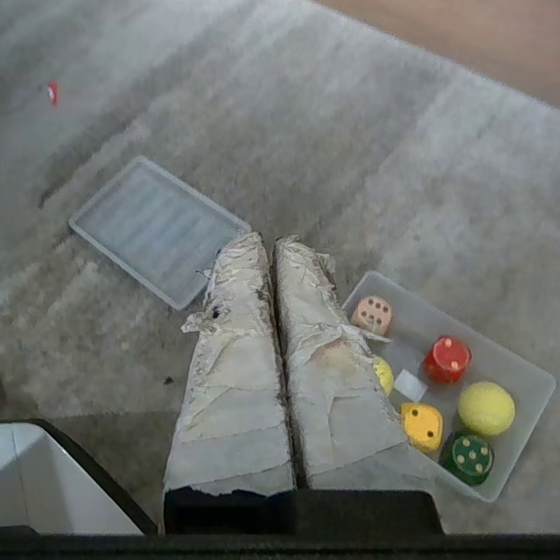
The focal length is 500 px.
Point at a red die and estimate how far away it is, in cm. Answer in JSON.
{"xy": [447, 358], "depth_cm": 64.4}
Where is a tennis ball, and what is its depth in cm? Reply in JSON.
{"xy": [485, 409], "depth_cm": 61.0}
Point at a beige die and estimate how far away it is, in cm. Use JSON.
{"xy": [372, 313], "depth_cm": 68.4}
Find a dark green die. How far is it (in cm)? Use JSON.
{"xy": [467, 457], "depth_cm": 59.3}
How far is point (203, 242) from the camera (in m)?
0.824
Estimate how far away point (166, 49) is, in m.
1.049
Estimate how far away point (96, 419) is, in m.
0.715
